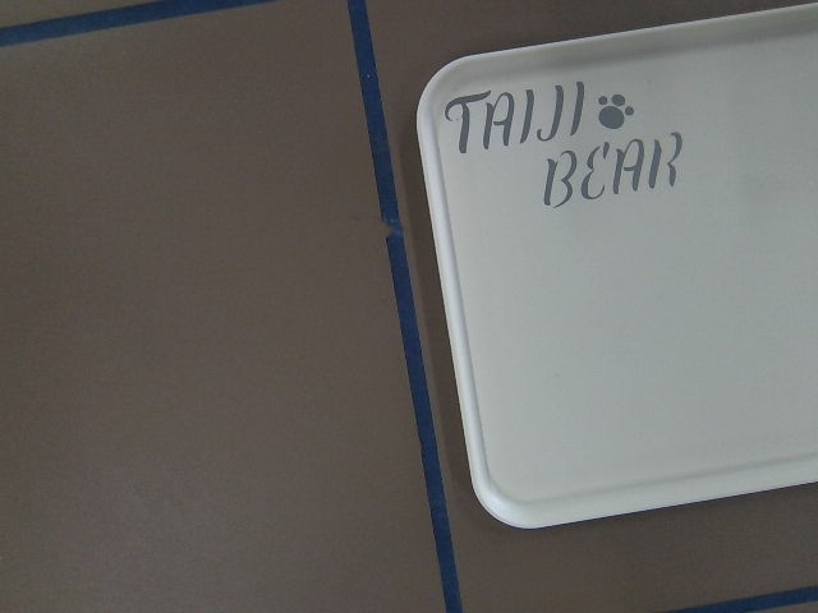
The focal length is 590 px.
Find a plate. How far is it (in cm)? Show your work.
Location: (614, 359)
Endpoints: (612, 35), (685, 503)
Size in the image = √((685 − 612)² + (503 − 35)²) = 474 px
Actual size ≈ 26.9 cm
Distance from the camera = focal length × actual size / size in the image = 590 × 26.9 / 474 = 33.5 cm
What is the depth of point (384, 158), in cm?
33.2
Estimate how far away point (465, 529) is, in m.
0.35
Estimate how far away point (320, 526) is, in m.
0.35
